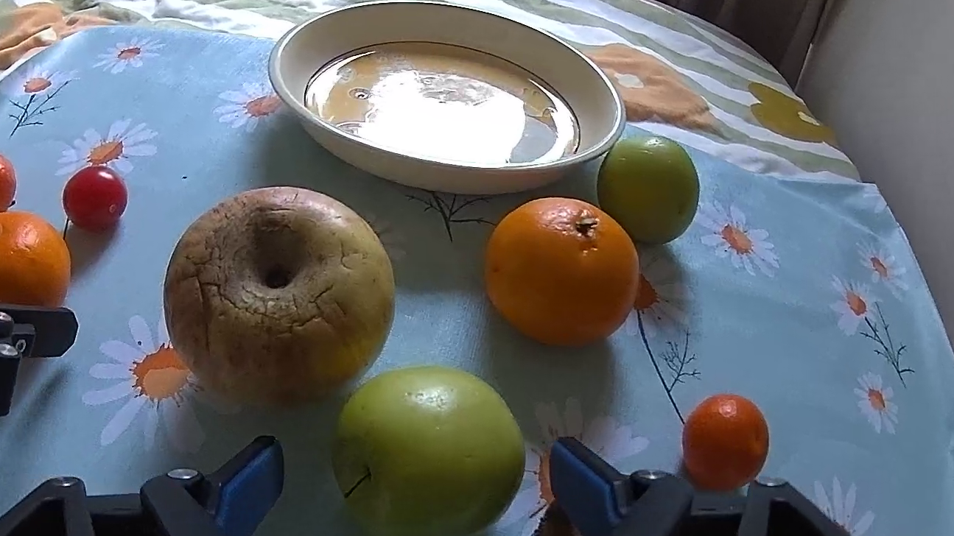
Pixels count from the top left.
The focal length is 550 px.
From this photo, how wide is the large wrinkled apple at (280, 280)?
I'd estimate 7.0 cm.

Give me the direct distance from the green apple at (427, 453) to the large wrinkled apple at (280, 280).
Estimated: 6.6 cm.

